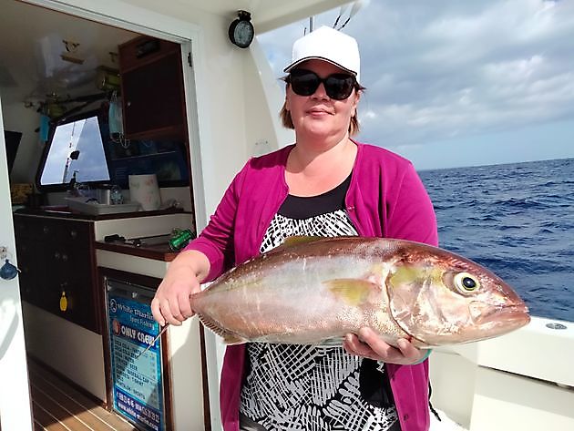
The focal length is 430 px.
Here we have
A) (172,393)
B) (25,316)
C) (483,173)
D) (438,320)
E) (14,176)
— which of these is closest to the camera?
(438,320)

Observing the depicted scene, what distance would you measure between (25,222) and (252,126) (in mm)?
2591

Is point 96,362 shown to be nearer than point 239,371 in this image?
No

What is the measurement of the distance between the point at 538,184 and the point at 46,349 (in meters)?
6.41

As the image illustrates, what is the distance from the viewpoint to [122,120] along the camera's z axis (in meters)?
3.92

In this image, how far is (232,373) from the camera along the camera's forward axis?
53.0 inches

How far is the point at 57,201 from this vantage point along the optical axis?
5121 mm

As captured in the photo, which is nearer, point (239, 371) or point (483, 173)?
point (239, 371)

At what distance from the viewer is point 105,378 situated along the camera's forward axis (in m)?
3.25

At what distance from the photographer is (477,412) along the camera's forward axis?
238cm

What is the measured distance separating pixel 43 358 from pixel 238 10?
3638 millimetres

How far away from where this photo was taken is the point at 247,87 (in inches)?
120

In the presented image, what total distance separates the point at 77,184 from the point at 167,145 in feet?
5.50

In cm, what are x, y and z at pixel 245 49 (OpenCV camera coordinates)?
(-29, -118, 302)

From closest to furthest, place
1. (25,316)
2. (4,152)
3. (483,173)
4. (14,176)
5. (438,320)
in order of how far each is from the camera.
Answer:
(438,320) → (4,152) → (25,316) → (14,176) → (483,173)

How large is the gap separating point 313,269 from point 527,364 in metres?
1.81

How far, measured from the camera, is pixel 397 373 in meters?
1.15

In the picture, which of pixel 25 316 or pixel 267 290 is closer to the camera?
pixel 267 290

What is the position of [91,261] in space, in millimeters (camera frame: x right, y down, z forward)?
(-1488, 354, 3236)

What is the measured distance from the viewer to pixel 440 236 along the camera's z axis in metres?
5.71

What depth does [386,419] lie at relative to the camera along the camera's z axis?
46.2 inches

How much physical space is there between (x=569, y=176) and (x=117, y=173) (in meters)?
5.82

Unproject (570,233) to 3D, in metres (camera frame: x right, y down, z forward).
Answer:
(3.11, 0.20, 4.66)
